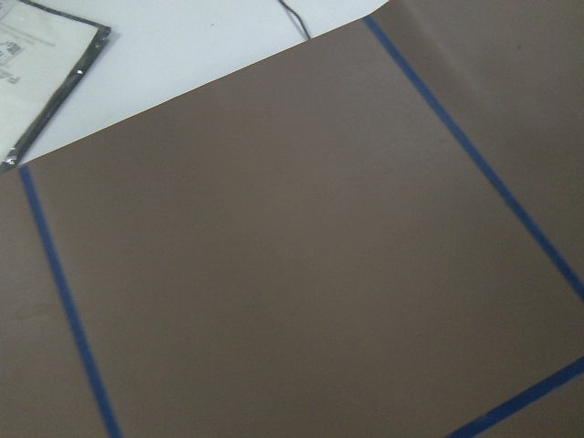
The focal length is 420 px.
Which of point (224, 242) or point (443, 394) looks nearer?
point (443, 394)

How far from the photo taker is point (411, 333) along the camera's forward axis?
348 millimetres

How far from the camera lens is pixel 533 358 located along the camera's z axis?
337mm

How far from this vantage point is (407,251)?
0.374m

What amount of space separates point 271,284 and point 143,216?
0.444 feet

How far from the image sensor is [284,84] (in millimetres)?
441

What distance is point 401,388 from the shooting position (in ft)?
1.094

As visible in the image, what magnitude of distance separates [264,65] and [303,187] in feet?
0.492

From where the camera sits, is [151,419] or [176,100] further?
[176,100]

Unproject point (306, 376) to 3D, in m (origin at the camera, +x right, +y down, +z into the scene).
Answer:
(0.011, 0.124, 0.339)

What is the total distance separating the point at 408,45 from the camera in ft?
1.495

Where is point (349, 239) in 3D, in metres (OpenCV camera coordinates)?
(0.051, 0.016, 0.379)

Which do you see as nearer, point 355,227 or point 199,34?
point 355,227

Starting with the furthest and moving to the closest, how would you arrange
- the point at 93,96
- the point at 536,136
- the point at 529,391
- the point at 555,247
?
the point at 93,96 > the point at 536,136 > the point at 555,247 > the point at 529,391

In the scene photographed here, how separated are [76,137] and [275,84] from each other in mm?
242

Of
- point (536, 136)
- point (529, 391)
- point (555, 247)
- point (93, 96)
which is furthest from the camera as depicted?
point (93, 96)

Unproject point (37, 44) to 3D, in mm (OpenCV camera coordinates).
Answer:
(-338, -235, 560)

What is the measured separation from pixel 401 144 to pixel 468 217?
0.094 metres

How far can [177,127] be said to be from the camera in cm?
42.6

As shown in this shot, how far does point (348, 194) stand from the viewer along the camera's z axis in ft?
1.296

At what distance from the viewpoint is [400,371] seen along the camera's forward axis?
13.31 inches

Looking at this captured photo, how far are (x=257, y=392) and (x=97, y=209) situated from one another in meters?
0.222
